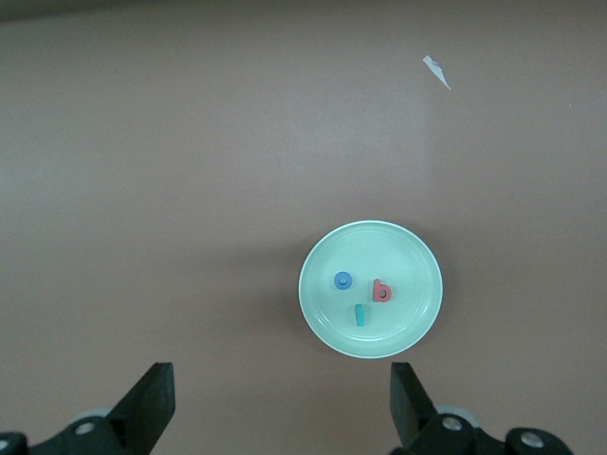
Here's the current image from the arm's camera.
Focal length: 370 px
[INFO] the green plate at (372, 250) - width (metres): 0.19
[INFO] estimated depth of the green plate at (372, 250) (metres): 0.52
